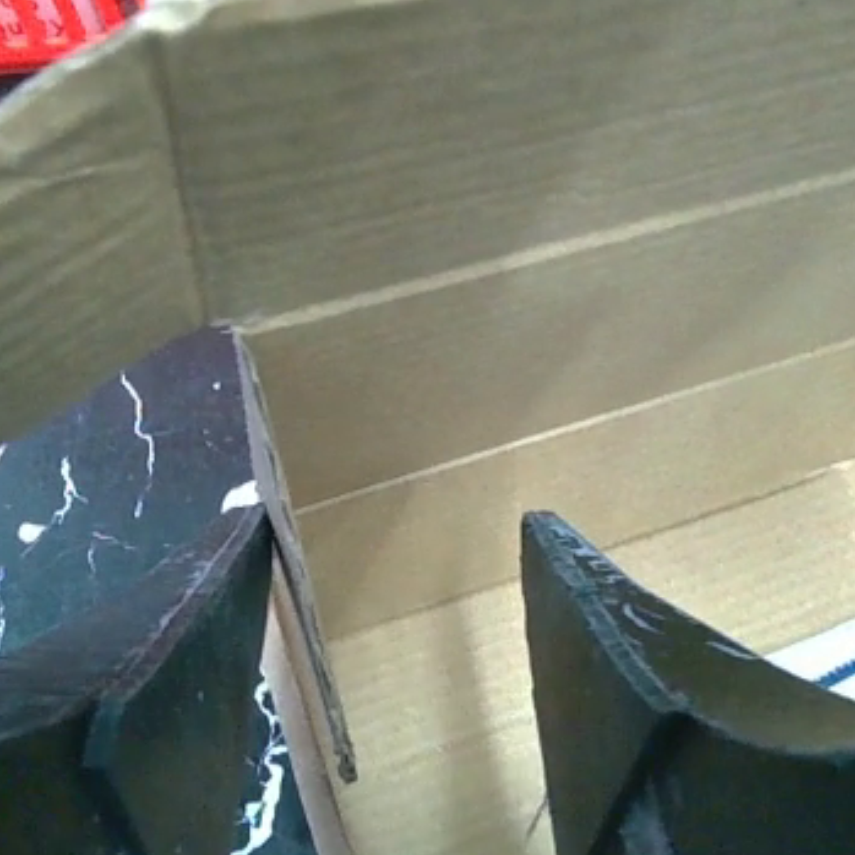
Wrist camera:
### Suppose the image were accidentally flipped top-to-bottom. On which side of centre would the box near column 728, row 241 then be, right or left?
Right.

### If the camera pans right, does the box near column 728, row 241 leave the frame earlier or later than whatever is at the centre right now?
Later.

